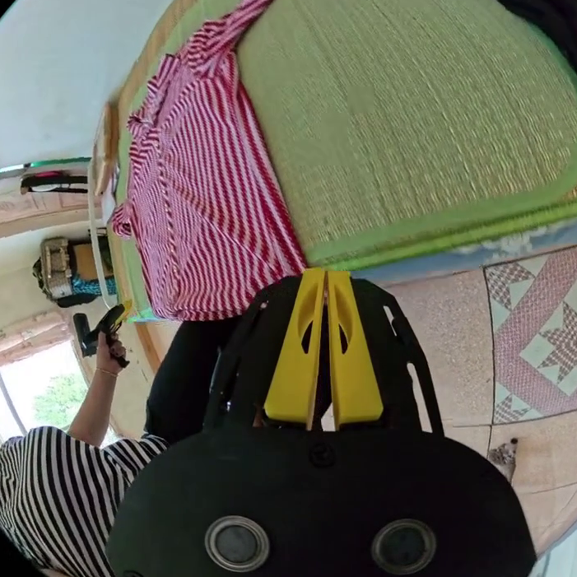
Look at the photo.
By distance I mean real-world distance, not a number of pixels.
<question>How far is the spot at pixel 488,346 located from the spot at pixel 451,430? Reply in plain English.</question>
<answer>Roughly 0.342 m.</answer>
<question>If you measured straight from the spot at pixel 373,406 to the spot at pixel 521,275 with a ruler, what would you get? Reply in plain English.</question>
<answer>Roughly 0.551 m in a straight line.</answer>
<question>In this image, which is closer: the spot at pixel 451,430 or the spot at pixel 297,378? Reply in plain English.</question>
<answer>Going with the spot at pixel 297,378.</answer>
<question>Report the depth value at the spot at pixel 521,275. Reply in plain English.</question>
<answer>It's about 0.330 m away.</answer>
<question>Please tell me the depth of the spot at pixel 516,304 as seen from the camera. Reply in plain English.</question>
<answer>Around 0.350 m.</answer>
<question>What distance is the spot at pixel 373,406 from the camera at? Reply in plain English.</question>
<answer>The spot at pixel 373,406 sits about 0.060 m away.</answer>
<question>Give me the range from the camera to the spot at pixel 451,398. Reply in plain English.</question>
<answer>About 0.513 m.</answer>
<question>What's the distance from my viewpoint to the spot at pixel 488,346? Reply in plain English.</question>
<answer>Depth: 0.416 m.</answer>
